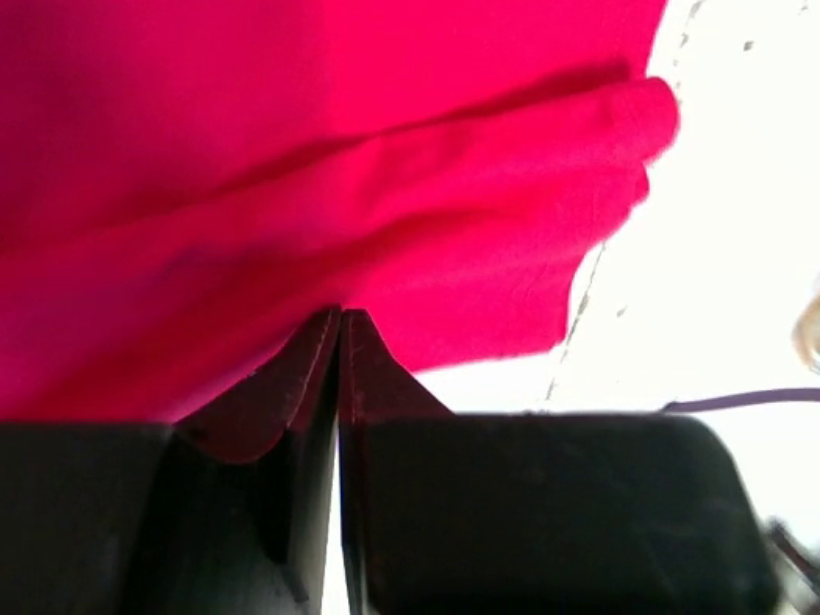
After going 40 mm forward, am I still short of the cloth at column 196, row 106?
No.
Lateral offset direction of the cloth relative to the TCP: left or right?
left
